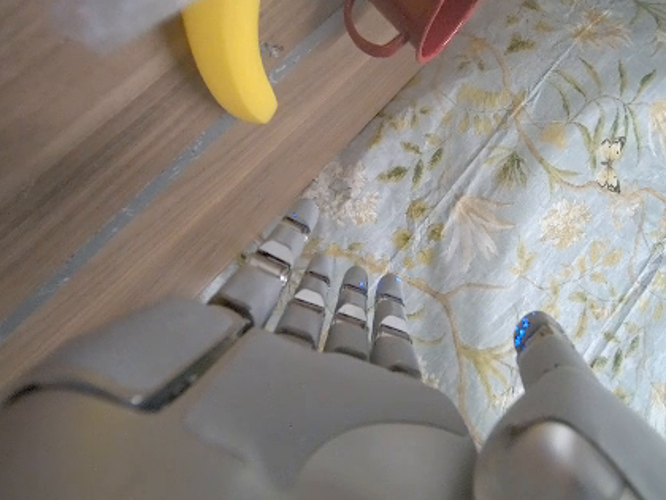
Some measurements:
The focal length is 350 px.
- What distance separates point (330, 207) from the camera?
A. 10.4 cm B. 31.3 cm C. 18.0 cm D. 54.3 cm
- D
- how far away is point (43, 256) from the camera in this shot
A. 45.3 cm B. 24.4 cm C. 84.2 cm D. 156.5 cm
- B
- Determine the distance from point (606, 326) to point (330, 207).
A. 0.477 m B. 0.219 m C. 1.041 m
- A
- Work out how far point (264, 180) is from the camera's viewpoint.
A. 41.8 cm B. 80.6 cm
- A
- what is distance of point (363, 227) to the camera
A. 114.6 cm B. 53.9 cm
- B
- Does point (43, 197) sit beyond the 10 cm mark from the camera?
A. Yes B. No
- A
